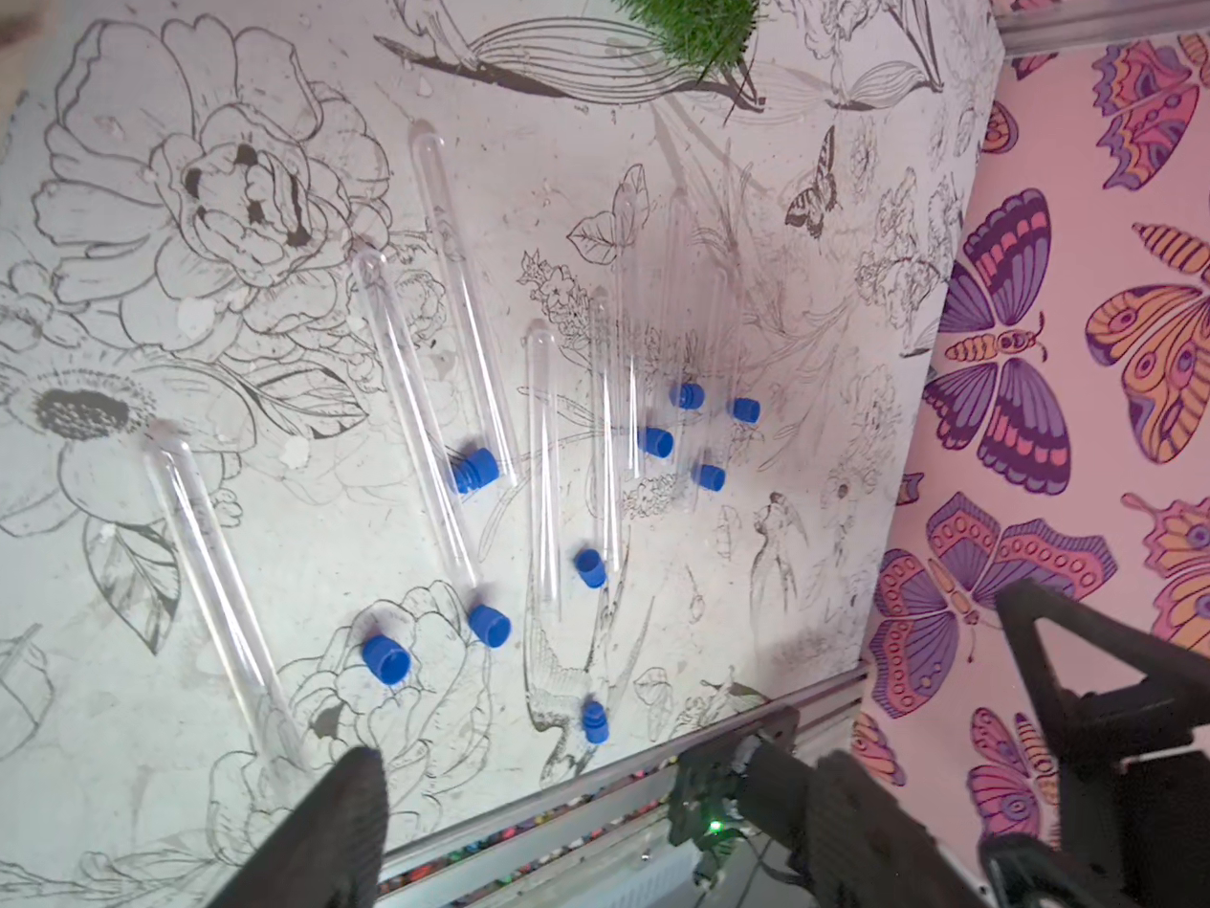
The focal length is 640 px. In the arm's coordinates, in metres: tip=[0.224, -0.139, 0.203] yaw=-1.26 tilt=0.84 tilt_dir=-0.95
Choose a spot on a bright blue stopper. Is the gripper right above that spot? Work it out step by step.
Bright blue stopper: at (382, 654)
Where the gripper would land: (202, 481)
Offset right in the image: about 0.053 m
Offset up in the image: about -0.082 m
Image right, in the arm's axes = (cos(yaw), sin(yaw)) = (cos(-1.26), sin(-1.26)) = (0.306, -0.952)
Image up, in the arm's axes = (-sin(yaw), cos(yaw)) = (0.952, 0.306)
Move = offset right * image right + offset up * image up = 0.053 * (0.306, -0.952) + (-0.082) * (0.952, 0.306) = (-0.062, -0.076) m
Target = tip + move = (0.224, -0.139) + (-0.062, -0.076) = (0.162, -0.215) m
Length of the move = sqrt((-0.062)^2 + (-0.076)^2) = 0.098 m
Lined up (within 0.02 m)? 0.098 >= 0.02, so no
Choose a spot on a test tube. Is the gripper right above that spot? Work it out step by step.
Test tube: at (427, 143)
Where the gripper would land: (202, 481)
Offset right in the image: about 0.094 m
Offset up in the image: about 0.112 m
Image right, in the arm's axes = (cos(yaw), sin(yaw)) = (cos(-1.26), sin(-1.26)) = (0.306, -0.952)
Image up, in the arm's axes = (-sin(yaw), cos(yaw)) = (0.952, 0.306)
Move = offset right * image right + offset up * image up = 0.094 * (0.306, -0.952) + 0.112 * (0.952, 0.306) = (0.135, -0.055) m
Target = tip + move = (0.224, -0.139) + (0.135, -0.055) = (0.359, -0.194) m
Length of the move = sqrt(0.135^2 + (-0.055)^2) = 0.146 m
Lined up (within 0.02 m)? 0.146 >= 0.02, so no
